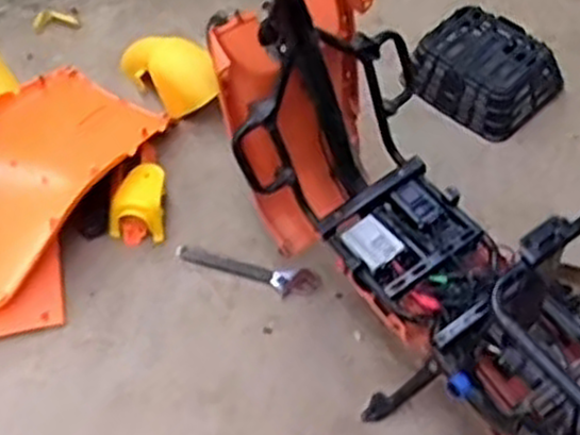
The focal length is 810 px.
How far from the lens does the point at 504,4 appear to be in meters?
2.18

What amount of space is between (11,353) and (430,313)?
2.596 ft

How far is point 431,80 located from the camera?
6.301 ft

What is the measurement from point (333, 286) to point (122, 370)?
43.7 cm

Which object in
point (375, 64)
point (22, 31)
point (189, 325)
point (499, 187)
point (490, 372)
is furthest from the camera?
point (22, 31)

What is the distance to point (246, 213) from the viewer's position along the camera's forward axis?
174.3 cm

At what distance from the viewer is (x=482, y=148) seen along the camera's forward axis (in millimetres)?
1849

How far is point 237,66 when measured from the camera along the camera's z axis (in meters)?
1.32

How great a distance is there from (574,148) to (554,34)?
0.45 m

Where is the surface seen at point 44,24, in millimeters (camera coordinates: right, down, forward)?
(-643, -503, 2141)

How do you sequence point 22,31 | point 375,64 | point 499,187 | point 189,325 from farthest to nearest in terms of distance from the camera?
point 22,31, point 499,187, point 189,325, point 375,64

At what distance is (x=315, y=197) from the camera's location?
146.8 cm

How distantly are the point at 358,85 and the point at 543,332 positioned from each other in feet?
1.82

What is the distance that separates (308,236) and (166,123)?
513mm

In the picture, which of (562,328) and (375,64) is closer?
(562,328)

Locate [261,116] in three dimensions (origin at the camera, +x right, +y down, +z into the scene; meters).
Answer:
(-0.048, -0.167, 1.350)

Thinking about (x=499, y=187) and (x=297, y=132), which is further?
(x=499, y=187)

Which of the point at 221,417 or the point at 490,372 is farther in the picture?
the point at 221,417

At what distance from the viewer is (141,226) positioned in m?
1.68

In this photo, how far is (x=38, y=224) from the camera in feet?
5.26

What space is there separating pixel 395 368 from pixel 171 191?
23.70 inches

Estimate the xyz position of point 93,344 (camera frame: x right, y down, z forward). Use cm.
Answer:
(-37.6, 24.2, 155.1)

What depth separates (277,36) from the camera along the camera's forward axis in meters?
1.30
